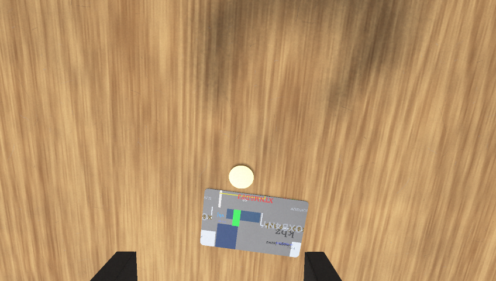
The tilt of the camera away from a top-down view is 17 degrees.
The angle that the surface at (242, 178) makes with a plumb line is 90 degrees.
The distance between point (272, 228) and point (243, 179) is 2.0 in.
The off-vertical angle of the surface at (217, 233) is 90 degrees.
